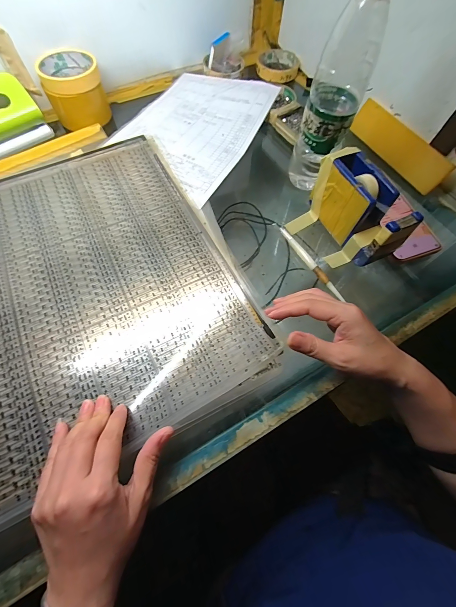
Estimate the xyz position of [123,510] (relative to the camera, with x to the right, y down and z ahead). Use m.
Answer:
(-0.083, 0.164, 0.211)

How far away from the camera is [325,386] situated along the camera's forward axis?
29.8cm

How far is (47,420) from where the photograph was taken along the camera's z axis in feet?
0.88

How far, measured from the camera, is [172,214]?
15.10 inches

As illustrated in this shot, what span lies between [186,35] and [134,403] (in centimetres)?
66.7

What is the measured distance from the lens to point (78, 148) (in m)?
0.44

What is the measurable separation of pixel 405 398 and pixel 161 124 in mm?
555

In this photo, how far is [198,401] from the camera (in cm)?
25.9

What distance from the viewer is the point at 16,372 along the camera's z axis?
0.29 meters

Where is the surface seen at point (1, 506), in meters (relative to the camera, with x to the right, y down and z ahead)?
(-0.205, 0.185, 0.241)

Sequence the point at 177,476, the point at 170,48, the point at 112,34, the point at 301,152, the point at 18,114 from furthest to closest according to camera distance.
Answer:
1. the point at 170,48
2. the point at 112,34
3. the point at 18,114
4. the point at 301,152
5. the point at 177,476

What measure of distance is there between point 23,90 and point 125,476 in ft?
1.88

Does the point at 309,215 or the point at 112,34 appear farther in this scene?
the point at 112,34

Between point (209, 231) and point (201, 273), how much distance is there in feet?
0.23

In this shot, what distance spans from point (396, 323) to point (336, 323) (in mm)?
124

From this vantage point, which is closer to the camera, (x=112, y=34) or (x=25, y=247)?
(x=25, y=247)

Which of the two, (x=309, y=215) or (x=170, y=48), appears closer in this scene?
(x=309, y=215)

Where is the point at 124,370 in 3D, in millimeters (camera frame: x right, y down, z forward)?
(-113, 73, 290)

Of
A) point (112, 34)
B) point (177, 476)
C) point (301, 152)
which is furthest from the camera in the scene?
point (112, 34)

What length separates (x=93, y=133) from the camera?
0.45 metres

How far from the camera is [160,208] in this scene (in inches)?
15.28

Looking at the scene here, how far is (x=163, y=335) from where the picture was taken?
1.004 feet

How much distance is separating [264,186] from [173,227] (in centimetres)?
67.6
